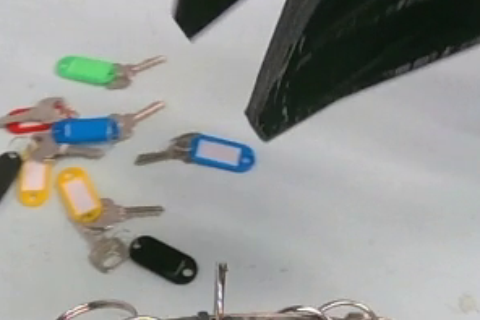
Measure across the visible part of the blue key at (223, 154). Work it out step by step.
True size ~ 4.8 cm
Endpoints: (191, 147), (255, 161)
Size in pixels = sqrt((255 - 191)**2 + (161 - 147)**2) = 66 px
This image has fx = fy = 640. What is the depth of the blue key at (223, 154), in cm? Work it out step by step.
Distance from the camera = focal length * true size / size in pixels = 640 * 4.8 / 66 = 46.5 cm
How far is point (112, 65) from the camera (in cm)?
49.5
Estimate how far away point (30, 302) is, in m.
0.401
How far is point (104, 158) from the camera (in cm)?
45.7
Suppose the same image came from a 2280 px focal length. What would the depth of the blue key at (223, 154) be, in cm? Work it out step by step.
Distance from the camera = focal length * true size / size in pixels = 2280 * 4.8 / 66 = 165.8 cm
